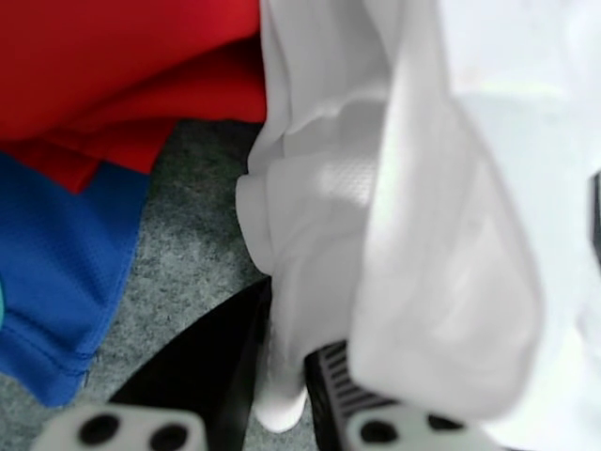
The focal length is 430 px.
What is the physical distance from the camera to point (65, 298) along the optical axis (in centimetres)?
12.4

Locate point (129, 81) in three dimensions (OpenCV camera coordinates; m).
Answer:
(-0.032, -0.027, 0.084)

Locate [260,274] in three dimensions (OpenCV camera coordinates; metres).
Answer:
(-0.010, 0.016, 0.129)

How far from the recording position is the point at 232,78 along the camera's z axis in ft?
0.316

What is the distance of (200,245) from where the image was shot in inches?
4.97

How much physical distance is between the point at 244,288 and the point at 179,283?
0.020 meters

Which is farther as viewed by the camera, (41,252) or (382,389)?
(41,252)

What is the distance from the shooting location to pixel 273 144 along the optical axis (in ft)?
0.355

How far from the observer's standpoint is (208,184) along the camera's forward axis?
0.122 metres

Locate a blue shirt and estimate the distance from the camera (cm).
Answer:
(56, 273), 12.2 cm

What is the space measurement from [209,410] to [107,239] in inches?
2.42

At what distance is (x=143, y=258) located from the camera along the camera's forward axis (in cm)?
12.7

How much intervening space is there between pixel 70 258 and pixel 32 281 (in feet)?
0.047

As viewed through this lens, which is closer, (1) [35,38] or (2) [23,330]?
(1) [35,38]

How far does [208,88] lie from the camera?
0.310 feet

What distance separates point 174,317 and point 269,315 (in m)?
0.033

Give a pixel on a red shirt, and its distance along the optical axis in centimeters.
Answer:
(114, 65), 8.0 centimeters

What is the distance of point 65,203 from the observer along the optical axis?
116 millimetres
